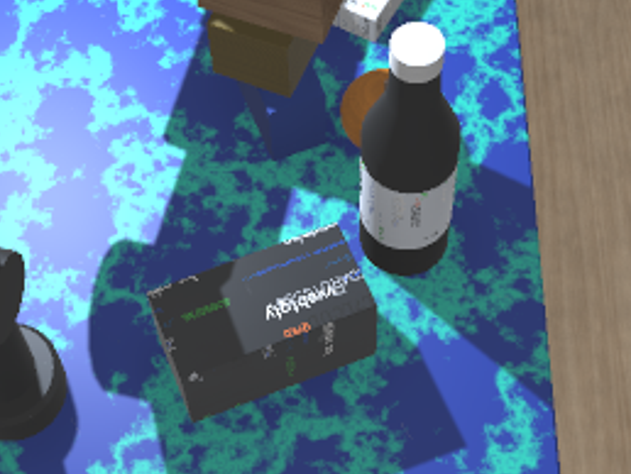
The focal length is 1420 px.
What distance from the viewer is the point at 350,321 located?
0.892 metres

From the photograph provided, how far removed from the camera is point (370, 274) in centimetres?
98.3

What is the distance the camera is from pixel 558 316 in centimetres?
188.0

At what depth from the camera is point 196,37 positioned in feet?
3.538

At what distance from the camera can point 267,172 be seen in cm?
102.2

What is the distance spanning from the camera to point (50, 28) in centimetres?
108.6

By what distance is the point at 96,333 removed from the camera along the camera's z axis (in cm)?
96.5

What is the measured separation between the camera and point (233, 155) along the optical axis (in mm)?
1029
